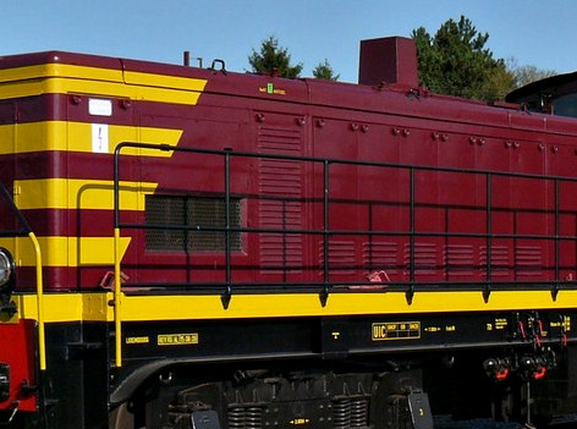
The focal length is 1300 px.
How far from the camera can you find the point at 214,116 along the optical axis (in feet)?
31.1

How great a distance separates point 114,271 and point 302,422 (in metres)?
2.07

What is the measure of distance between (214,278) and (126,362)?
1.47 metres

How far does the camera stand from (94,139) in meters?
8.65

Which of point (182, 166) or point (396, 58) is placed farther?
point (396, 58)

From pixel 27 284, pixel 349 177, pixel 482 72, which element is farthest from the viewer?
pixel 482 72

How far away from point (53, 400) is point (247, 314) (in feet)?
4.71

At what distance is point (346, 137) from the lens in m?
10.4

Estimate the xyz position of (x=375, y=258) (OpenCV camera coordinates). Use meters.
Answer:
(0.71, 0.35, 10.58)

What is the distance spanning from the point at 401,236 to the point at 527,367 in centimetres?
179

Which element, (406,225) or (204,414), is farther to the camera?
(406,225)

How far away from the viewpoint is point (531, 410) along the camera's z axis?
1157 centimetres

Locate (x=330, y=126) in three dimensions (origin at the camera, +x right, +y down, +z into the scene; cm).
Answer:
(34, -70, 1033)

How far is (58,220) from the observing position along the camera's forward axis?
27.6 feet

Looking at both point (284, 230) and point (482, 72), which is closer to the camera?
point (284, 230)

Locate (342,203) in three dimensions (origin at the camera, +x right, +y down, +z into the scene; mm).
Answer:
(429, -88, 10254)

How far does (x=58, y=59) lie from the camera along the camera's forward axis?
27.8 feet

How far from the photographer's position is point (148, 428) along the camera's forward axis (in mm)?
8437

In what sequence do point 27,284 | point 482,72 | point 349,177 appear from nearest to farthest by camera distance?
point 27,284, point 349,177, point 482,72

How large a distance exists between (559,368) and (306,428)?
3071 millimetres

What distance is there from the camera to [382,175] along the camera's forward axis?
35.1ft

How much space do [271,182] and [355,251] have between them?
3.39 ft
